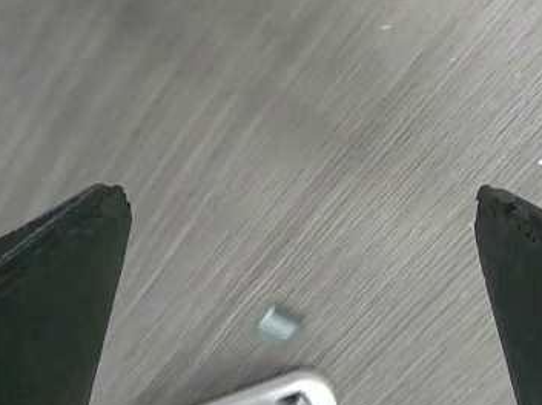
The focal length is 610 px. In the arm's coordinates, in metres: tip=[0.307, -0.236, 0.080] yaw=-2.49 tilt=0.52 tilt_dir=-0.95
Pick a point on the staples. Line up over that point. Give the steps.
Staples: at (277, 325)
Spot straight below the gripper: (298, 115)
Error right in the image ~ -0.009 m
Error up in the image ~ -0.091 m
Image right, in the arm's axes = (cos(yaw), sin(yaw)) = (cos(-2.49), sin(-2.49)) = (-0.795, -0.606)
Image up, in the arm's axes = (-sin(yaw), cos(yaw)) = (0.606, -0.795)
Move = error right * image right + error up * image up = -0.009 * (-0.795, -0.606) + (-0.091) * (0.606, -0.795) = (-0.048, 0.078) m
Target = tip + move = (0.307, -0.236) + (-0.048, 0.078) = (0.259, -0.158) m
Length of the move = sqrt((-0.048)**2 + 0.078**2) = 0.092 m
Lined up to begin with (within 0.02 m)? 0.092 >= 0.02, so no
